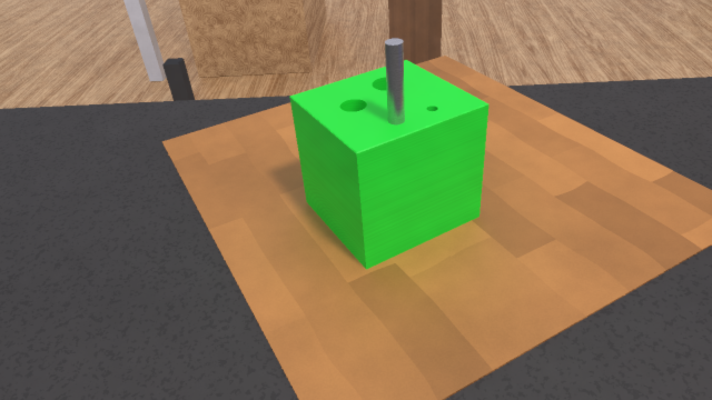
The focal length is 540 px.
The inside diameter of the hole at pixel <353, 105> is 15 millimetres.
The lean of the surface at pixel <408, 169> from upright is 0 deg.
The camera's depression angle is 37 deg.
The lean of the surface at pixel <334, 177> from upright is 0 deg.
